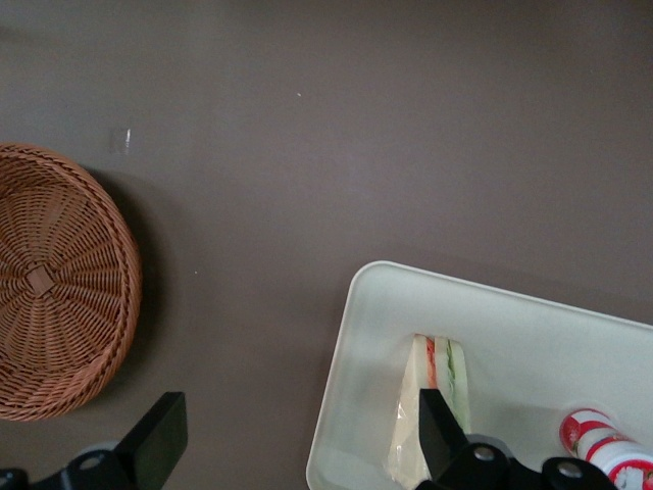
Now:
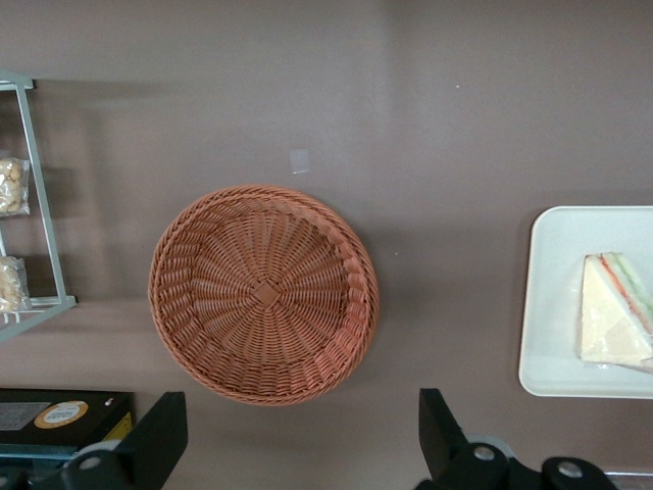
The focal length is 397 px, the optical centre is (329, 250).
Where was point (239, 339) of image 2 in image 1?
[2, 327]
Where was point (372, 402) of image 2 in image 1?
hidden
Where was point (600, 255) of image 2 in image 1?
[432, 338]
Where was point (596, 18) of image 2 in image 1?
[466, 51]
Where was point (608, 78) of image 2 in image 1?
[472, 121]
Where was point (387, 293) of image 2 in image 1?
[176, 317]
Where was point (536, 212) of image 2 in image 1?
[362, 263]
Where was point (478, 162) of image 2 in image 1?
[306, 186]
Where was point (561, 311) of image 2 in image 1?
[374, 399]
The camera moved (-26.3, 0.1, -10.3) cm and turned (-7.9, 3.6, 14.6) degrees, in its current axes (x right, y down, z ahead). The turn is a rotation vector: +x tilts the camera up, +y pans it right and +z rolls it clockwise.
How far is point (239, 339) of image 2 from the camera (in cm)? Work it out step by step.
Same point in image 1: (2, 327)
Lens distortion: small
Without the rotation = (2, 327) rotated by (7.9, -3.6, -14.6) degrees = (-6, 359)
Shift in x = -6 - 239 = -245 px
Pixels from centre = -6 - 329 = -335 px
Depth = (focal length · move right - pixels from centre · move ahead) / shift = (397 · (-26.3) - (-335) · (-10.3)) / (-245) = (-10441.1 - 3450.5) / (-245) = -13891.6 / (-245) = 56.7 cm
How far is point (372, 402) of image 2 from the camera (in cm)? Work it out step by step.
Same point in image 1: hidden, so can't triangulate
Depth ≈ 58.0 cm
